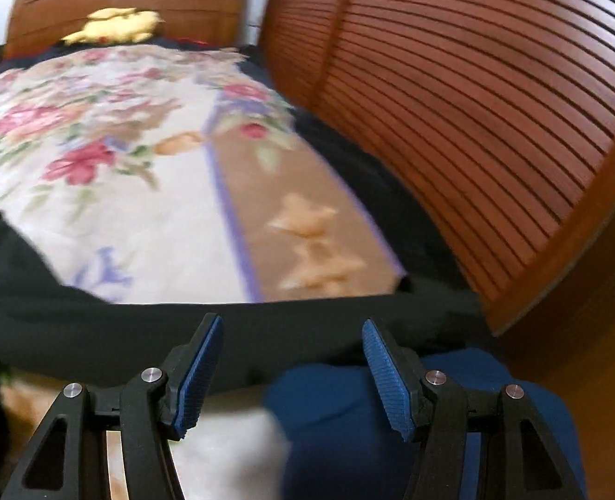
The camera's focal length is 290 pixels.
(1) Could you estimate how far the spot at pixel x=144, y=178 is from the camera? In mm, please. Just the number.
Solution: 344
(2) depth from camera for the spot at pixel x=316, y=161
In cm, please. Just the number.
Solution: 37.3
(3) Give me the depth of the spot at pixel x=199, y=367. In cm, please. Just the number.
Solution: 8.2
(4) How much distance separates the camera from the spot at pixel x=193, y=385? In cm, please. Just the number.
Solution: 7.4
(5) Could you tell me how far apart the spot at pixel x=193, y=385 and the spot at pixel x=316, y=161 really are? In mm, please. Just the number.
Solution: 342
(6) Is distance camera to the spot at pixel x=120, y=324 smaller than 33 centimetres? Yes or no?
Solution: yes
